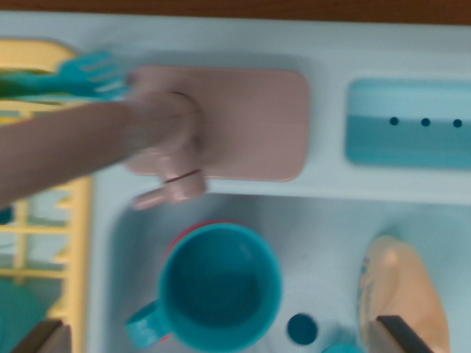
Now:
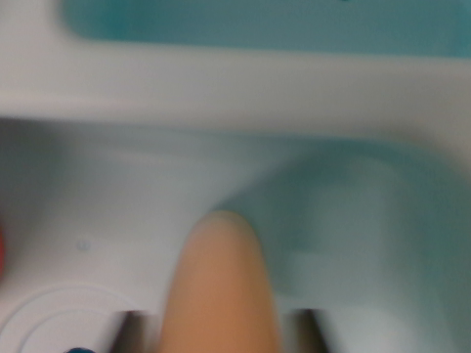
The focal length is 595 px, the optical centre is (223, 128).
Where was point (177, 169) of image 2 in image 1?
[357, 213]
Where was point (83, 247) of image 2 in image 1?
[304, 257]
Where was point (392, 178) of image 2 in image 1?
out of view
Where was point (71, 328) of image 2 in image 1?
[298, 302]
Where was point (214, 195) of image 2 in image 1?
[378, 227]
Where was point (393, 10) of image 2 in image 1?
out of view
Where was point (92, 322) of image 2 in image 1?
[309, 298]
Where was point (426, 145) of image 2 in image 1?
out of view
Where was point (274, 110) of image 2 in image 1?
[444, 195]
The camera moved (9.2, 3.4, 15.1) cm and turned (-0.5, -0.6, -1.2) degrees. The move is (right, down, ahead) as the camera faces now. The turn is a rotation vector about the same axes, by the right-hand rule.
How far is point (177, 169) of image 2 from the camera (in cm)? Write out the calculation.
In image 1: (357, 213)
Lens distortion: small
Corrected for the turn = (357, 213) rotated by (0.5, 0.6, 1.2) degrees = (362, 211)
Disparity in x = 362 − 177 = 185 px
Pixels from centre = 362 − 223 = 139 px
Depth = (focal length × move right − pixels from centre × move ahead) ÷ disparity = (595 × 9.2 − 139 × 15.1) ÷ 185 = (5474 − 2098.9) ÷ 185 = 3375.1 ÷ 185 = 18.2 cm
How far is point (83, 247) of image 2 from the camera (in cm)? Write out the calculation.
In image 1: (304, 257)
Lens distortion: small
Corrected for the turn = (304, 257) rotated by (0.5, 0.6, 1.2) degrees = (308, 253)
Disparity in x = 308 − 83 = 225 px
Pixels from centre = 308 − 223 = 85 px
Depth = (focal length × move right − pixels from centre × move ahead) ÷ disparity = (595 × 9.2 − 85 × 15.1) ÷ 225 = (5474 − 1283.5) ÷ 225 = 4190.5 ÷ 225 = 18.6 cm
